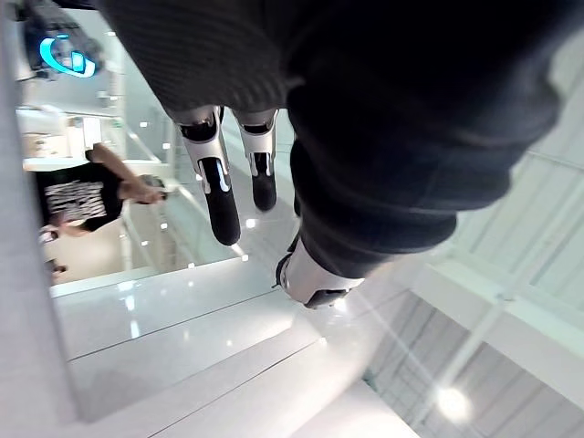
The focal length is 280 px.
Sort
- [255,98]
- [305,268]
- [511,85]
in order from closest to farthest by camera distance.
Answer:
1. [511,85]
2. [255,98]
3. [305,268]

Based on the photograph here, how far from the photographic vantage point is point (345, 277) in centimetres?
10.8

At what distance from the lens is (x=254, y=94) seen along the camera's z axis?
0.291 feet

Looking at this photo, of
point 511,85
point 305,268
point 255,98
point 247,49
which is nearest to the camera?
point 511,85

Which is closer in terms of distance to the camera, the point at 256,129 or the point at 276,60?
the point at 276,60

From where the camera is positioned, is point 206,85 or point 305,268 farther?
point 305,268

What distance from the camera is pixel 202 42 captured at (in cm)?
6.7

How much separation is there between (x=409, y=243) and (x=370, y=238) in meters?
0.012

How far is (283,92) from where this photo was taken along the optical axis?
0.085 meters

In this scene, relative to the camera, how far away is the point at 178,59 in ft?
0.244

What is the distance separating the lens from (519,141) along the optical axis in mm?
54

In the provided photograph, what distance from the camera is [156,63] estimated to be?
0.254 feet

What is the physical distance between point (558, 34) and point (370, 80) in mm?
28

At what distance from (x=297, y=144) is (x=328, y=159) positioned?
0.016 m

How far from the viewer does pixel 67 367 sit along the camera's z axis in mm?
512

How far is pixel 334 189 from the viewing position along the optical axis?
7.2 cm

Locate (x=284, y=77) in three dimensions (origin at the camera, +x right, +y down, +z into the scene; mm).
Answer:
(-4, -34, 61)

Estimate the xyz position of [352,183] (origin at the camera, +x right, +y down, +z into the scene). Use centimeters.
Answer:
(1.3, -1.1, 6.7)

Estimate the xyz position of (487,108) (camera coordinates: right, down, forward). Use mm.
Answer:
(32, -21, 48)

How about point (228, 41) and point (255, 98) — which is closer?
point (228, 41)

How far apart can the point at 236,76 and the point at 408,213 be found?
6.2cm

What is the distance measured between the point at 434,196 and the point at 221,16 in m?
0.080
